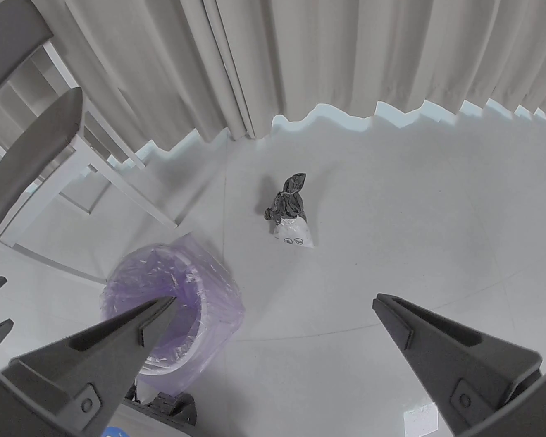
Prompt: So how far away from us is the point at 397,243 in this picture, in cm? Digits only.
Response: 53.3

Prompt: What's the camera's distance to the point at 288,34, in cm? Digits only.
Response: 45.1

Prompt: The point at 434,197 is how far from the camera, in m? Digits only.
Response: 0.563

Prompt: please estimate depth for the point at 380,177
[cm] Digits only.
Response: 62.3

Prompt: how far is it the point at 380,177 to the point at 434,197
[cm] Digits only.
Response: 18.4

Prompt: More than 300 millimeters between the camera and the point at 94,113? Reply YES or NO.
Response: YES

